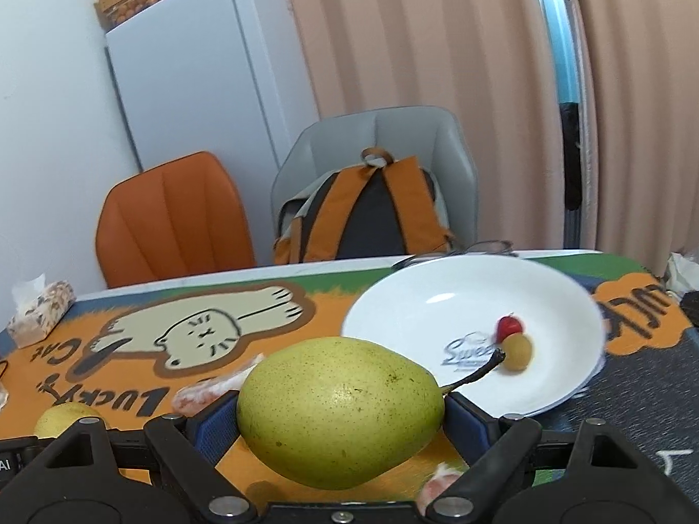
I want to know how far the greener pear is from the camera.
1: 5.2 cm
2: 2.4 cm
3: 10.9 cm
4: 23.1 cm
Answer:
3
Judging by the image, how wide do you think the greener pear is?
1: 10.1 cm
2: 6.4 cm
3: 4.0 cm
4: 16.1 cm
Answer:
2
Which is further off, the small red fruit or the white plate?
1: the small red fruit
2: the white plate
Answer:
2
